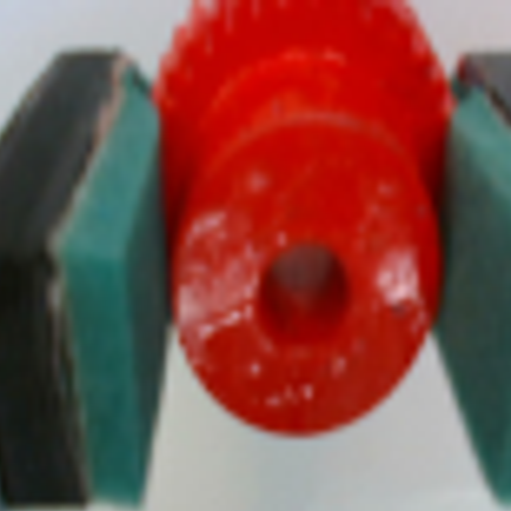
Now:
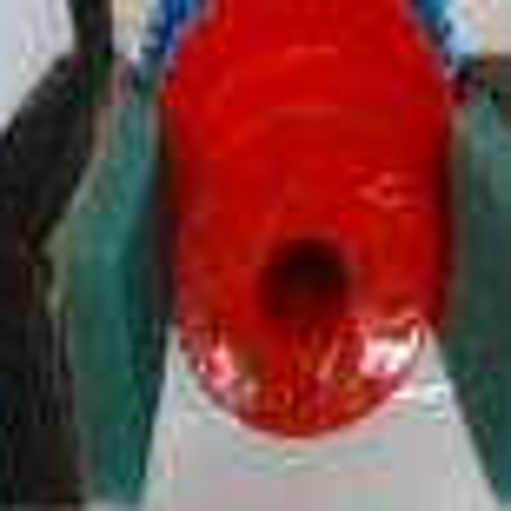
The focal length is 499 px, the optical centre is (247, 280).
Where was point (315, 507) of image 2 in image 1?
out of view
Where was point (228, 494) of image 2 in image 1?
out of view
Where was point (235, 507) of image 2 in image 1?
out of view
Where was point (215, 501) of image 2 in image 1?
out of view
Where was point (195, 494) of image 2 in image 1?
out of view
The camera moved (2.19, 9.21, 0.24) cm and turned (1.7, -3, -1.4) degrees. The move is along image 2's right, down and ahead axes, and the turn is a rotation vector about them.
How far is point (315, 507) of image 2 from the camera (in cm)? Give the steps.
In image 1: out of view, so can't triangulate
Depth ~ 42.7 cm
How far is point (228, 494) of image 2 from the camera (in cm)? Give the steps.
In image 1: out of view, so can't triangulate
Depth ~ 42.7 cm
